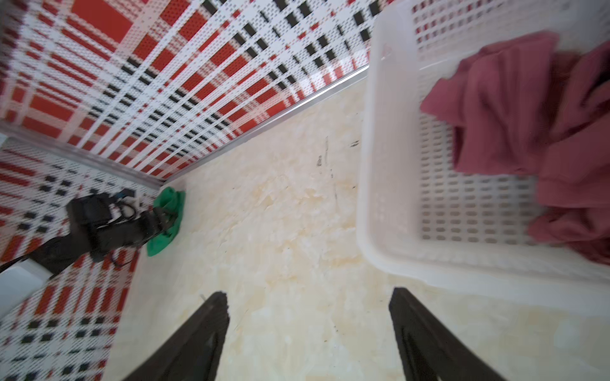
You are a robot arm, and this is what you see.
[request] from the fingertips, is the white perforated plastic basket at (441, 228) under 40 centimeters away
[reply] Yep
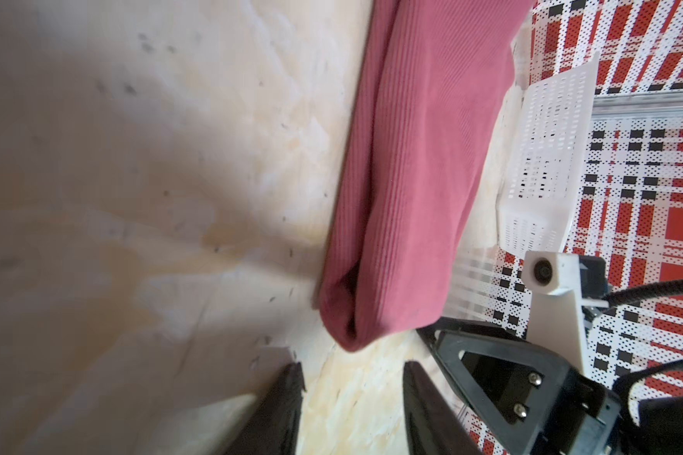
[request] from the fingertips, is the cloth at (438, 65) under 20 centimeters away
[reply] Yep
